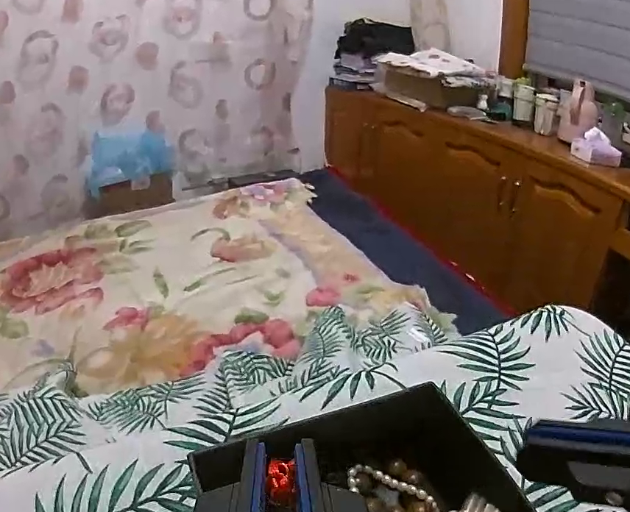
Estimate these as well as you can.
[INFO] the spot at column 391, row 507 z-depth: 189 mm
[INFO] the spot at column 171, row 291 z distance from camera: 904 mm
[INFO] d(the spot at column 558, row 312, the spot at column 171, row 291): 743 mm
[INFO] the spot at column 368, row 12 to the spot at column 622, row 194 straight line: 1558 mm
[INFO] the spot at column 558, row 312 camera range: 379 mm
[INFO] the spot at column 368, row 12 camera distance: 2052 mm
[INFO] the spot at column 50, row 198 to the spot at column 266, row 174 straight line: 996 mm
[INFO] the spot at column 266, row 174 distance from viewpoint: 2137 mm
